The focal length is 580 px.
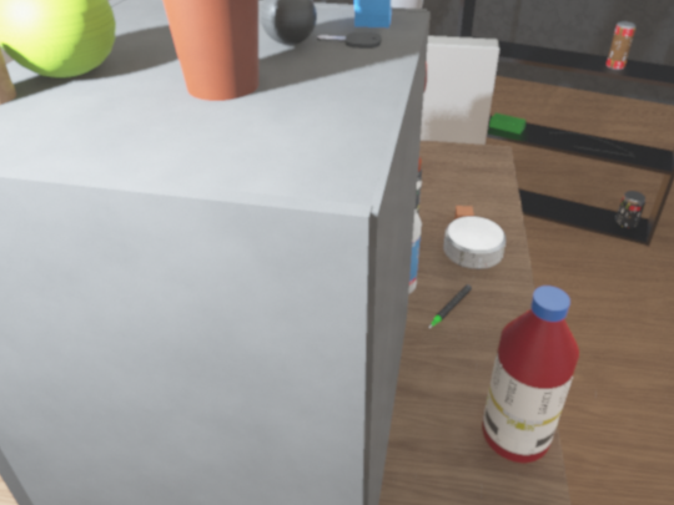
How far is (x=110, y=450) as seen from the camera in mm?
437

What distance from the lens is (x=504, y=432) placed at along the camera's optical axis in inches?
22.58

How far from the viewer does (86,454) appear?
0.447 metres

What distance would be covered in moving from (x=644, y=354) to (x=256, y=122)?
161.0 centimetres

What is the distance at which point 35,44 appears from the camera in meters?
0.350

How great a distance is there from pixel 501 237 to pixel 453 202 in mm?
149

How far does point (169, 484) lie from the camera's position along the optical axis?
0.450m

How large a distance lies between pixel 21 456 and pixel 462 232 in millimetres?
581

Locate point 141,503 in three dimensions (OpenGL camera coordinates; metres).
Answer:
(-0.152, -0.195, -0.478)

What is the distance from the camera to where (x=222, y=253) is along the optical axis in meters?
0.292

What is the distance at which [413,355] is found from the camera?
698 millimetres

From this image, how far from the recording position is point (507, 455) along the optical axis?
59.1 cm

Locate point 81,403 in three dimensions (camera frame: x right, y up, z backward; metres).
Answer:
(-0.171, -0.100, -0.405)

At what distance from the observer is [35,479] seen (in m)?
0.490

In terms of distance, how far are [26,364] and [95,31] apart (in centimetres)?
21.9

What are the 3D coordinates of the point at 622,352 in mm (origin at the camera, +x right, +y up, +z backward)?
(795, -277, -1628)
